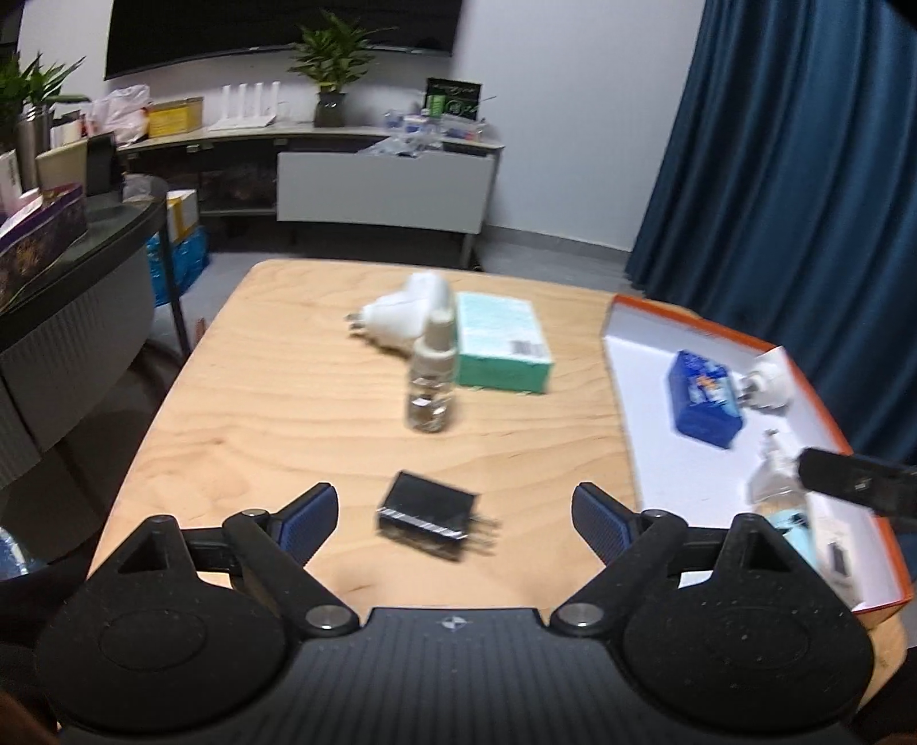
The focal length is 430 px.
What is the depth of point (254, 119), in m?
1.142
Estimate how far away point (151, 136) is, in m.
0.989
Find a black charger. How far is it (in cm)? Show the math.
Position in the image: (427, 522)
Edges: (427, 551), (449, 486)
Size in pixels = √((449 - 427)² + (551 - 486)²) = 69 px
Actual size ≈ 3.6 cm
Distance from the camera = focal length × actual size / size in pixels = 430 × 3.6 / 69 = 22.4 cm
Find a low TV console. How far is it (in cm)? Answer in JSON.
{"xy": [390, 184], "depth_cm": 107.0}
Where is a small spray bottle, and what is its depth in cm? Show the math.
Position in the image: (433, 381)
Edges: (426, 431), (437, 308)
Size in pixels = √((437 - 426)² + (431 - 308)²) = 123 px
Actual size ≈ 8.0 cm
Distance from the camera = focal length × actual size / size in pixels = 430 × 8.0 / 123 = 28.0 cm
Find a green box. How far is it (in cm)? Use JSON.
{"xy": [499, 338], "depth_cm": 32.6}
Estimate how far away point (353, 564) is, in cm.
20.3
